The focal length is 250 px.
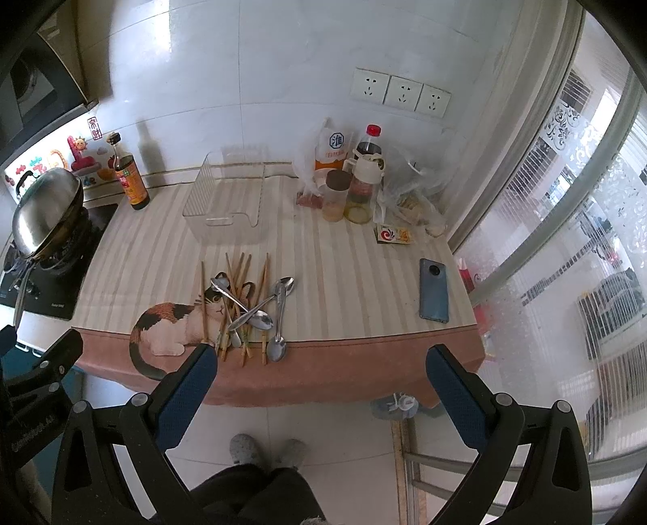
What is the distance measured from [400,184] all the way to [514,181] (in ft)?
0.984

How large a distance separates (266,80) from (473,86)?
20.45 inches

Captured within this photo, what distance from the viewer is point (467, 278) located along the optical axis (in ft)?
2.189

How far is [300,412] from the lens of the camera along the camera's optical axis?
100.2cm

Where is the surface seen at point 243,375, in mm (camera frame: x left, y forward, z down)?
(132, 382, 171)

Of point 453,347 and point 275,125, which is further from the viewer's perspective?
point 275,125

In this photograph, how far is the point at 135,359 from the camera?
0.358 m

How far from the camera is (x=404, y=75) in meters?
0.421

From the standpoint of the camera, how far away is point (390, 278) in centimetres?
51.9

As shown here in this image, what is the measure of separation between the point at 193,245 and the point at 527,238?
77.6cm

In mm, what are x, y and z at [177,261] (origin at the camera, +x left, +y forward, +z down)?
(318, 484, -29)

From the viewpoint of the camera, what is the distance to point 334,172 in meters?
0.512

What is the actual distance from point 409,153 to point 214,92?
1.786 feet

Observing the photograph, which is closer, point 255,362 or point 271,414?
point 255,362

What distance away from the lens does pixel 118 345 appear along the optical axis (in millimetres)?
363

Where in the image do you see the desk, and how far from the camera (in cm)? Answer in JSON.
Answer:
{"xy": [364, 282], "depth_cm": 50.6}

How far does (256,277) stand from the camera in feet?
1.596

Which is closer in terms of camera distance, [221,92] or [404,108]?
[221,92]
